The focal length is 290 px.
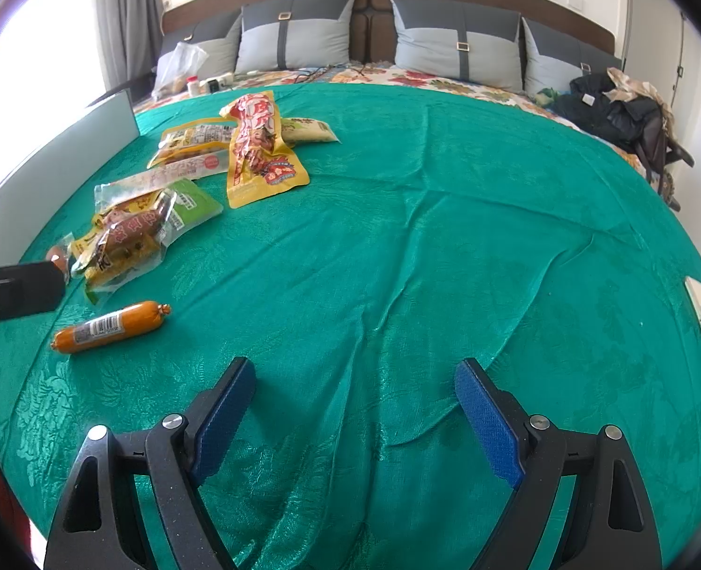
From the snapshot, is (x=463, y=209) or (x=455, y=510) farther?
(x=463, y=209)

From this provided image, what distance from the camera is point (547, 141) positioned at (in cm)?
30.3

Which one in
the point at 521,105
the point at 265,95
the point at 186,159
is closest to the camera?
the point at 186,159

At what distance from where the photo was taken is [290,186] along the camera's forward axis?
204 millimetres

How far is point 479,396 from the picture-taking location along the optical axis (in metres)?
0.087

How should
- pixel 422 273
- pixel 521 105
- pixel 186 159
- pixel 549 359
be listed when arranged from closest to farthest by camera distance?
pixel 549 359
pixel 422 273
pixel 186 159
pixel 521 105

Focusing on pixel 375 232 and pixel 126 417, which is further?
pixel 375 232

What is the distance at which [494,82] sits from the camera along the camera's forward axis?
2.819 ft

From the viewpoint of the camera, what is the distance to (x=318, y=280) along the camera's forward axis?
0.150 meters

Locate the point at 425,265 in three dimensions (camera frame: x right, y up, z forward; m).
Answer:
(0.042, 0.010, 0.155)

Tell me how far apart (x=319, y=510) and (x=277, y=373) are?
6.1 centimetres

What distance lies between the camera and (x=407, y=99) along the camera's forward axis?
37.4 cm

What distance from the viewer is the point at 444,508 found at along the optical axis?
0.079m

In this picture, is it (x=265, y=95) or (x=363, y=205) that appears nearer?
(x=363, y=205)

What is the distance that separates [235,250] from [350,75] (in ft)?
3.148

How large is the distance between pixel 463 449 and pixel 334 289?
0.097 meters

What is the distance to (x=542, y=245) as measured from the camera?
0.542 feet

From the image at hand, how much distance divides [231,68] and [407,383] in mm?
1548

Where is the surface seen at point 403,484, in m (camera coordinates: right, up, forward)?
(0.020, -0.074, 0.087)

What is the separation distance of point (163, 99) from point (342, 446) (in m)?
1.535

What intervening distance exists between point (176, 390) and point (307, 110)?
14.33 inches

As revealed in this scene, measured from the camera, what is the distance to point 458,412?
10.5 cm

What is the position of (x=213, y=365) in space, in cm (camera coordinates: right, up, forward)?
(-6.3, -3.7, 11.9)
